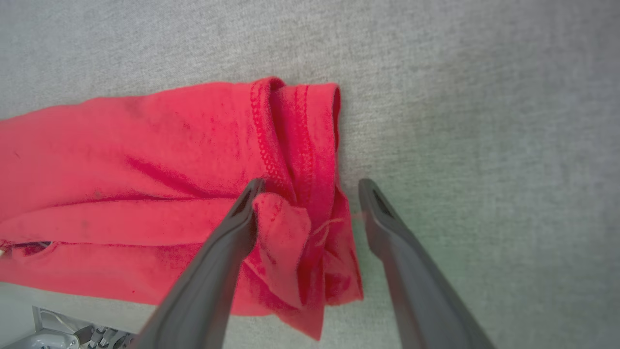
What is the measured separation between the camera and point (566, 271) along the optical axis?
0.092 m

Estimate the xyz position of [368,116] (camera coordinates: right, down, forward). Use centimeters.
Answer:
(2.6, -2.5, 10.5)

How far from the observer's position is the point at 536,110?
0.290 ft

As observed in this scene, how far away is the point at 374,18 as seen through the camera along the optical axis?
0.101m

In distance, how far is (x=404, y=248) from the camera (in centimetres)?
7.2

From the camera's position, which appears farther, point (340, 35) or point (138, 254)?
point (138, 254)

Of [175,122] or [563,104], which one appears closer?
[563,104]

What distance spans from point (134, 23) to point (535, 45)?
0.203 meters

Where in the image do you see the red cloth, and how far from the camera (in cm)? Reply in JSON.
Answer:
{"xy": [146, 170], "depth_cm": 12.8}

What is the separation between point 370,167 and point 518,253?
7.1 cm

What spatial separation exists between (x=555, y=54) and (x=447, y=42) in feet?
0.131

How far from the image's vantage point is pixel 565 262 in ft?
0.301

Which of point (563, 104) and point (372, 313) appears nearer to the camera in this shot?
point (563, 104)

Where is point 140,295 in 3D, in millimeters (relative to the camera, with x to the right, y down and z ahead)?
(-108, 79, 147)

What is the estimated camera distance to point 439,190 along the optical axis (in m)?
0.101

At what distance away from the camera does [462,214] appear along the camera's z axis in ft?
0.328

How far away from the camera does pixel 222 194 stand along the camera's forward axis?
118mm

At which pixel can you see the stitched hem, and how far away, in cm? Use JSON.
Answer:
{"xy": [300, 131], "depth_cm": 10.3}

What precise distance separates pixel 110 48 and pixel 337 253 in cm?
18.4
